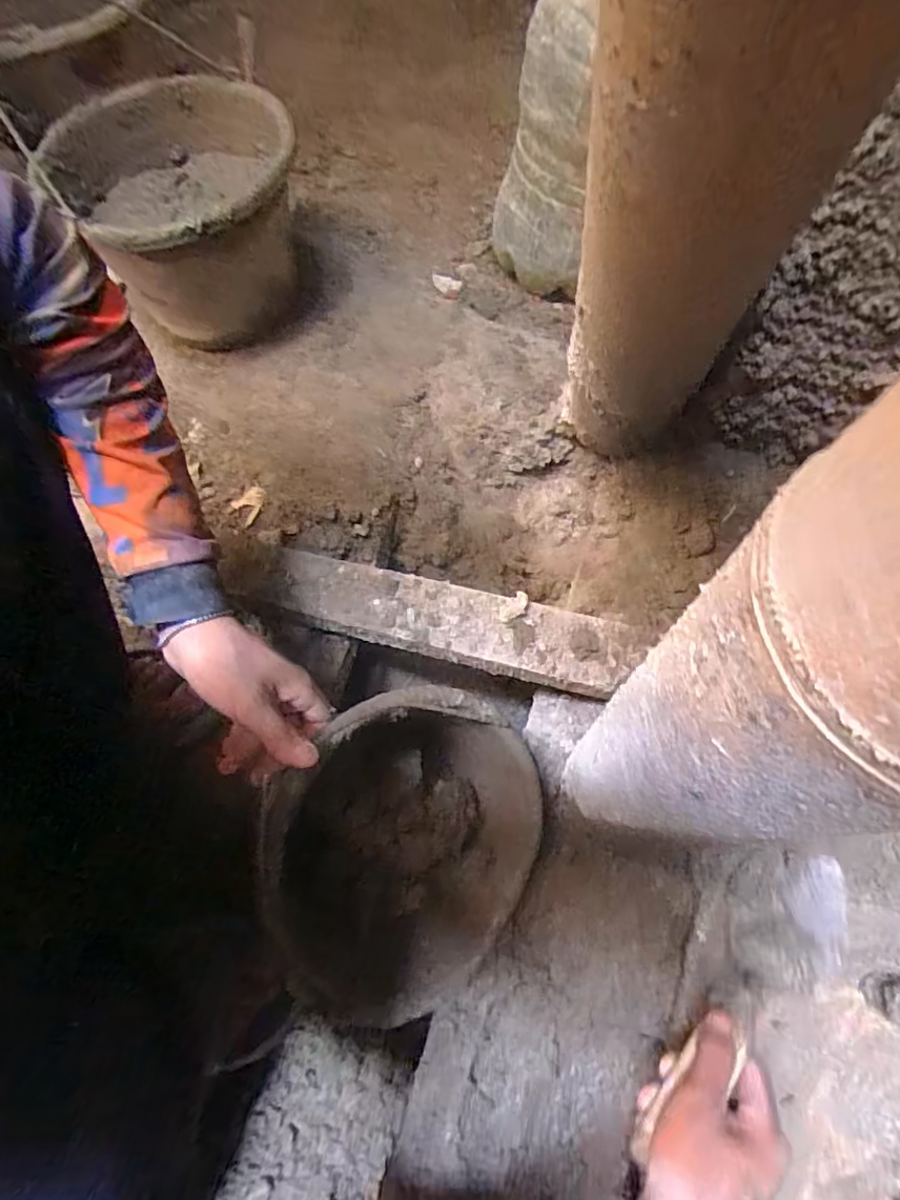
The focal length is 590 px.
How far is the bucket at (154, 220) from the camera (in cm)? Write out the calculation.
Endpoints: (202, 73), (202, 350)
Actual size ≈ 29.9 cm
Size in the image = 350 - 73 = 277 px
Distance from the camera = focal length × actual size / size in the image = 590 × 29.9 / 277 = 63.7 cm
